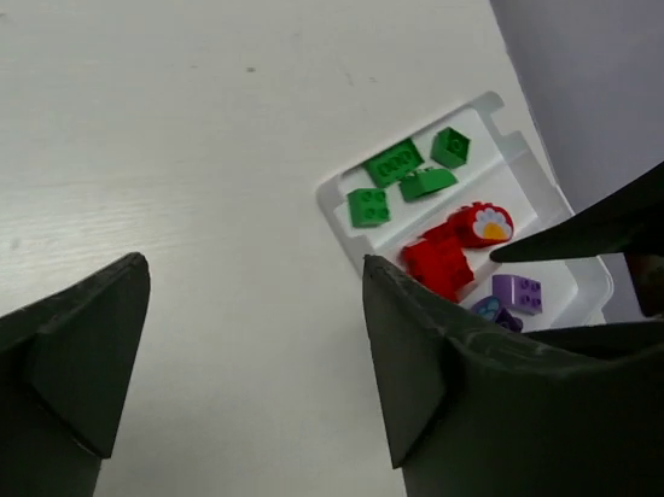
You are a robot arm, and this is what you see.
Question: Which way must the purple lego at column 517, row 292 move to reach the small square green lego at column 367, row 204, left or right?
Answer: Left.

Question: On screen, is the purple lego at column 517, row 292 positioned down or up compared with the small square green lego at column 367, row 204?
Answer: Down.

